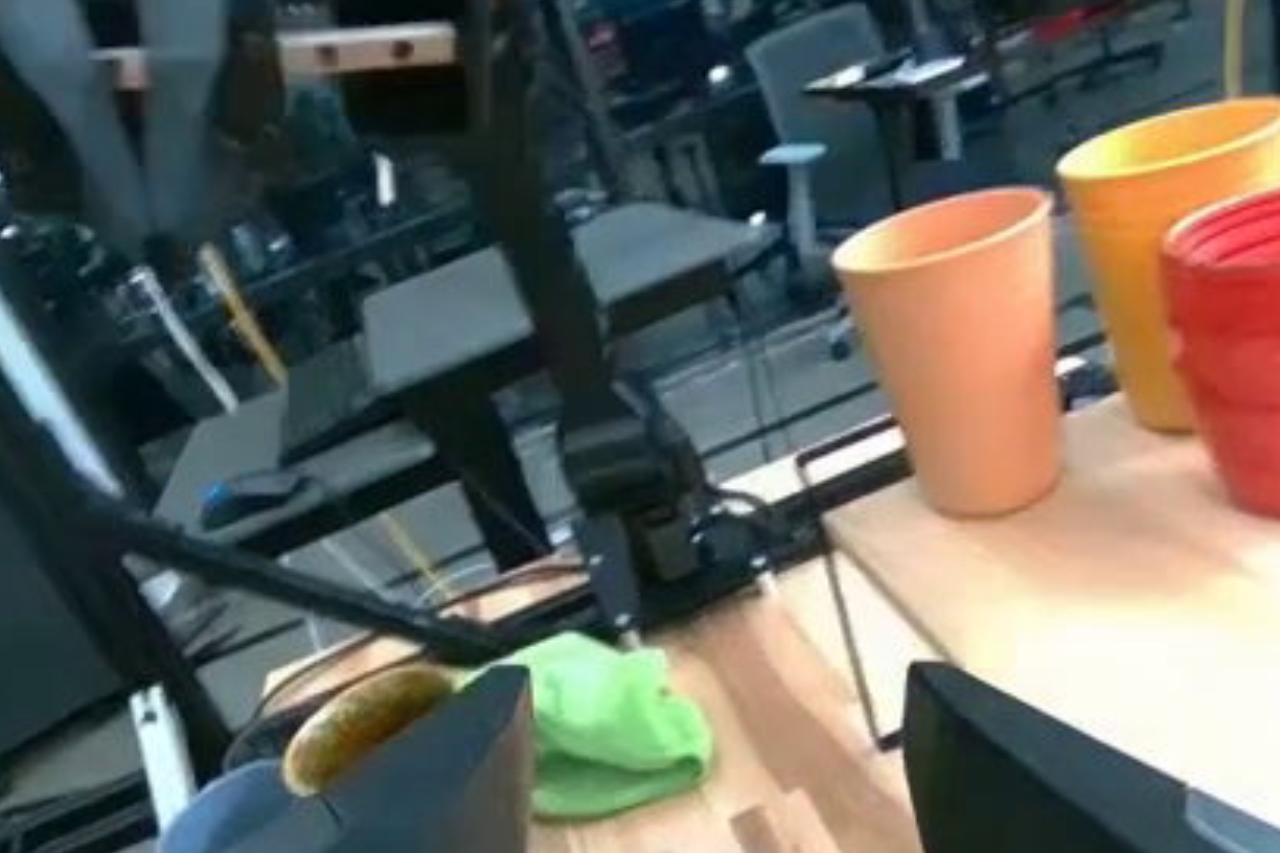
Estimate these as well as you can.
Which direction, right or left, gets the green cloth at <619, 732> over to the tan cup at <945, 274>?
Right.
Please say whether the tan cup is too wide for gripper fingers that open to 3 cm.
Yes.
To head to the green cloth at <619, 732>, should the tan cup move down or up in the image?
Down.
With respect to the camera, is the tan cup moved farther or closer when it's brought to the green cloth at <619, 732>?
Farther.
